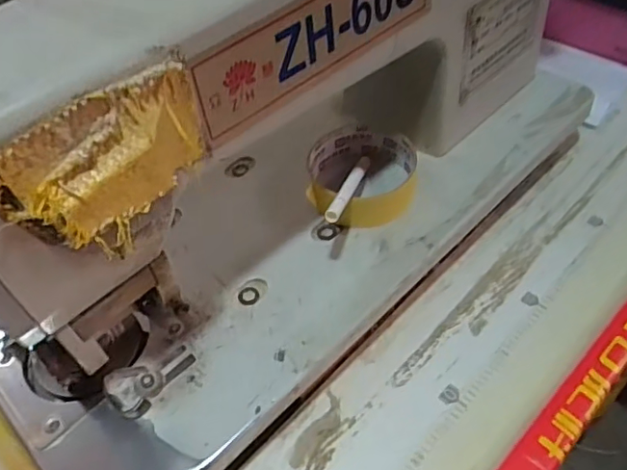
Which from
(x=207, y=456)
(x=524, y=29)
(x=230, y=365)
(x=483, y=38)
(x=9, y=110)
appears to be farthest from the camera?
(x=524, y=29)

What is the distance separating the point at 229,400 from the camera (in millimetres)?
340

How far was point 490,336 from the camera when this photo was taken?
1.350 ft

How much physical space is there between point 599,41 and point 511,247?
0.306m

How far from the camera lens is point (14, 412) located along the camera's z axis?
34.6 cm

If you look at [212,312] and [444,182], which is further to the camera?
[444,182]

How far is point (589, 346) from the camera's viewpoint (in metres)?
0.397

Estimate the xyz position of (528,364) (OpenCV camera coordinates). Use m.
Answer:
(0.148, 0.089, 0.395)

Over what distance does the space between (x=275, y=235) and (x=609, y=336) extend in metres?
0.247

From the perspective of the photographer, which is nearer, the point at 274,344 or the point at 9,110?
the point at 9,110

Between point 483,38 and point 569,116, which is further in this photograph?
point 569,116

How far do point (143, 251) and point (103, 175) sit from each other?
0.066 meters

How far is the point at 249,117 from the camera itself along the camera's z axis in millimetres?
289

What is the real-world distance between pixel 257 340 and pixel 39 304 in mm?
141

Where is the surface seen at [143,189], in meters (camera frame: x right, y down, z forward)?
(-0.074, -0.020, 0.248)

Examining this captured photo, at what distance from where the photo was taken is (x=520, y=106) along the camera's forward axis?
1.597 ft

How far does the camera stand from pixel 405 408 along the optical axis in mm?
381

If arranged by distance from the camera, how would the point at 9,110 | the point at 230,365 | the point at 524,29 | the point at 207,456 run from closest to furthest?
1. the point at 9,110
2. the point at 207,456
3. the point at 230,365
4. the point at 524,29

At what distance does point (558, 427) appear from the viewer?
36.3 centimetres

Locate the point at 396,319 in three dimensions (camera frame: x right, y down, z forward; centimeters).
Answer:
(6.2, 6.3, 42.7)

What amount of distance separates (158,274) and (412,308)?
19.8 cm

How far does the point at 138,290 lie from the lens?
31.8 cm

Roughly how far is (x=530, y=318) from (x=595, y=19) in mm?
381
